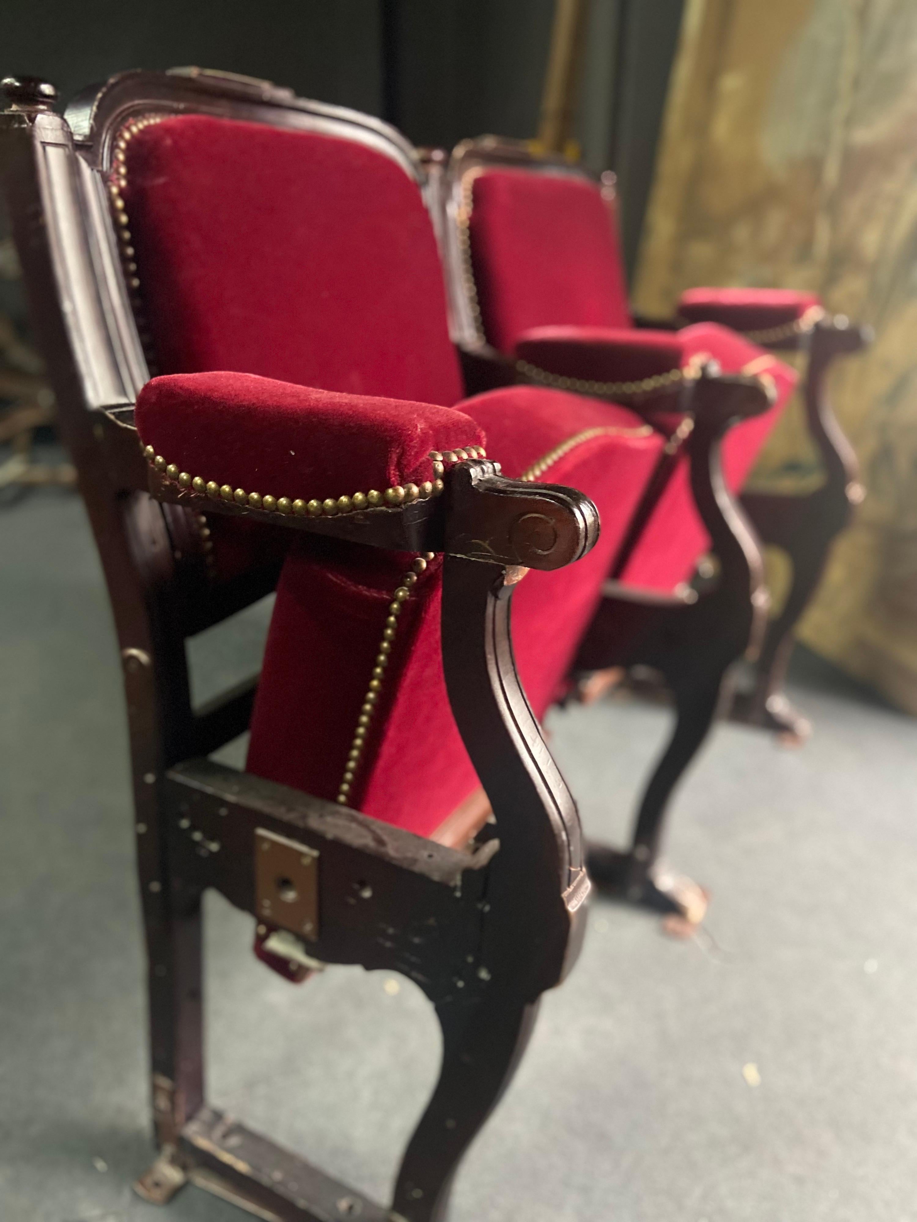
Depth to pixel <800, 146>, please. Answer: I'd say 2.10 meters.
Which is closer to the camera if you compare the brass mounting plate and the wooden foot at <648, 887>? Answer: the brass mounting plate
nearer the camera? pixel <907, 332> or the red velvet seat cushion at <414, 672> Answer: The red velvet seat cushion at <414, 672>, it seems.
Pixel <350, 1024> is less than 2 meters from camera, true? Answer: Yep.
